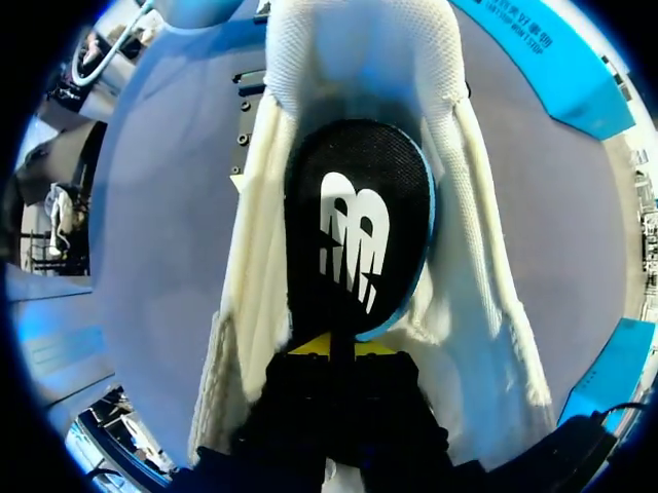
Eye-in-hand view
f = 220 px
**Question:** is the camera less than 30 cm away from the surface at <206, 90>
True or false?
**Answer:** True

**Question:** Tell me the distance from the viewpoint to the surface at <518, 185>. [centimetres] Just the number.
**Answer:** 14

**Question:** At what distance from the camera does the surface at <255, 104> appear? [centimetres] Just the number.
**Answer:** 8

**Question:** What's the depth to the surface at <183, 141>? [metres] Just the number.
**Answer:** 0.14

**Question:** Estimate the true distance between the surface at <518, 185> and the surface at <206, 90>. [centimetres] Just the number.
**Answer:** 31

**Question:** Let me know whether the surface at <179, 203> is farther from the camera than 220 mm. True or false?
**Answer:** False

